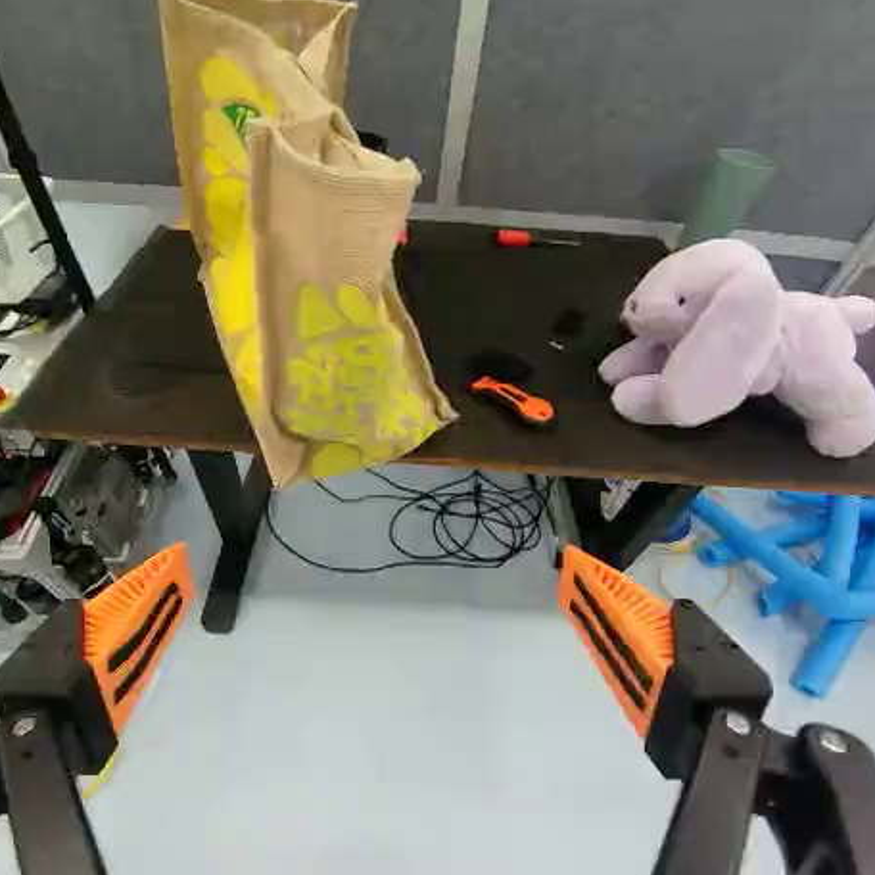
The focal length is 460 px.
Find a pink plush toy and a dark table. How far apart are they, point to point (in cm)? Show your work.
Pink plush toy: at (743, 350), depth ≈ 44.4 cm
Dark table: at (129, 359), depth ≈ 58.7 cm
Offset across the image ≈ 67.5 cm
Depth offset = 58.7 - 44.4 = 14.3 cm
Straight-line distance = √(offset across the image² + depth offset²) = √(67.5² + 14.3²) = 69.0 cm
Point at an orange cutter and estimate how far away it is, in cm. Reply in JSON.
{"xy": [515, 402], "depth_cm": 54.1}
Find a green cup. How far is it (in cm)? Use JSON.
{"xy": [728, 194], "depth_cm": 80.7}
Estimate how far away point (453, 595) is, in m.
1.057
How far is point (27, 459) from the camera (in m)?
0.776
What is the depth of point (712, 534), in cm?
116.5
